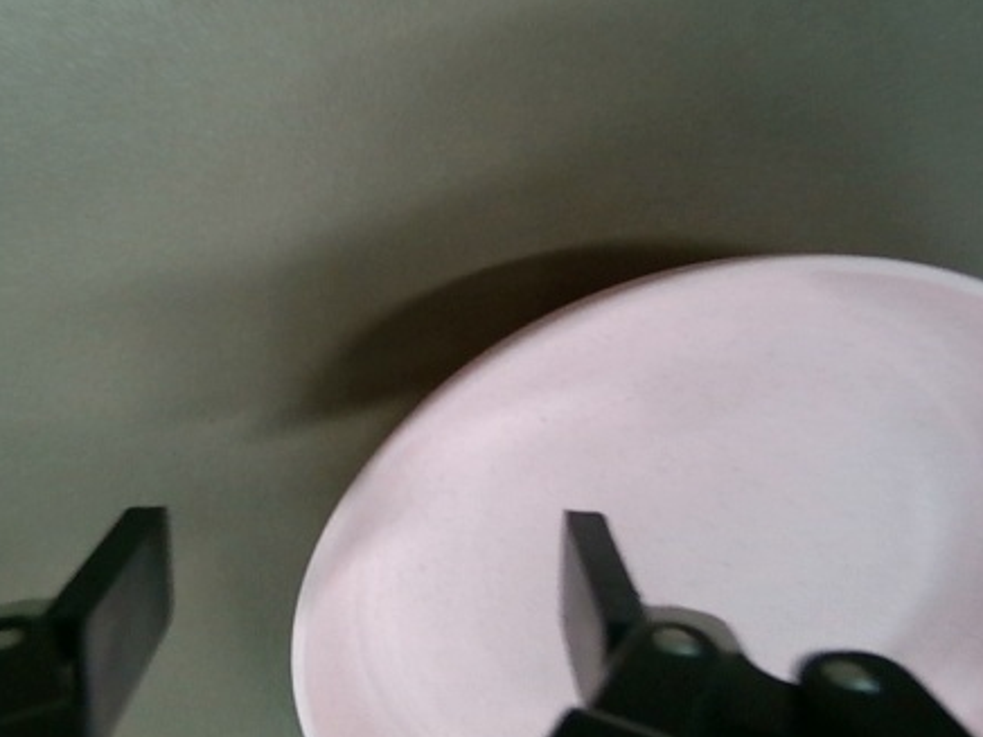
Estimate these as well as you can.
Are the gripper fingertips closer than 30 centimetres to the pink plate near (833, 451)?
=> Yes.
